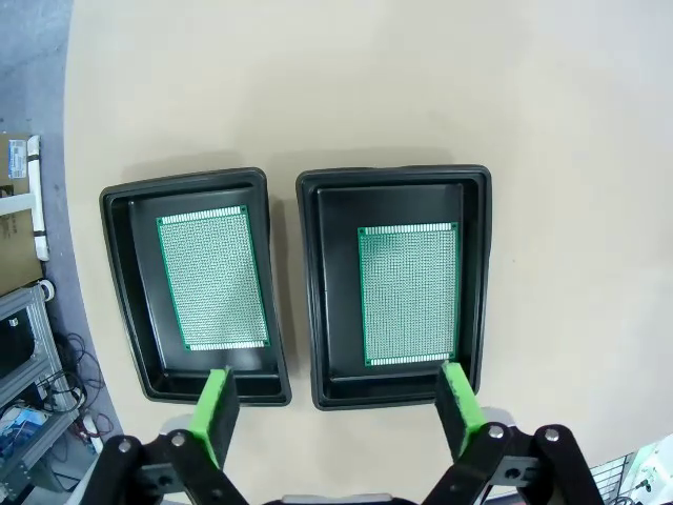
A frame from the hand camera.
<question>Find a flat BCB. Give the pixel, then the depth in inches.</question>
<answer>(212,279), 11.8 inches</answer>
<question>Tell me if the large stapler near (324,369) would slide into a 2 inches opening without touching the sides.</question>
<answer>not found</answer>
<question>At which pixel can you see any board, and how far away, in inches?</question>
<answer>(409,293), 11.9 inches</answer>
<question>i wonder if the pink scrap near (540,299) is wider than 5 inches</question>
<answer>pink scrap not found</answer>
